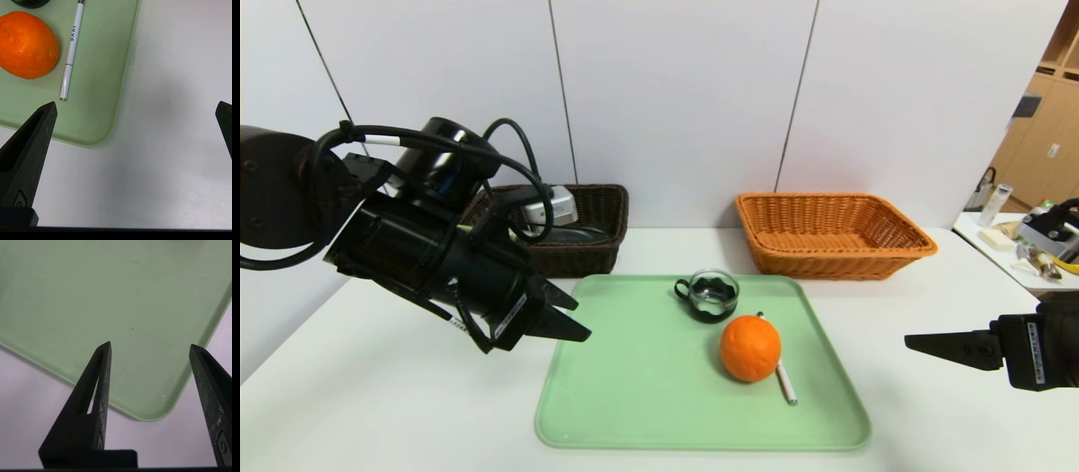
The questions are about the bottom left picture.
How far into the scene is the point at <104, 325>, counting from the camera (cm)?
Looks like 24.3 cm.

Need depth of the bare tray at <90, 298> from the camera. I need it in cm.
Approximately 24.2 cm.

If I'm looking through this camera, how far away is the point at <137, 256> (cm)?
Close to 24.7 cm.

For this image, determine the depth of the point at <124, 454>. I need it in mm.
It's about 68 mm away.

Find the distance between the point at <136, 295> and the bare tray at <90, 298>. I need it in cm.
About 5.4 cm apart.

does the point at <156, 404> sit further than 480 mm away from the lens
Nope

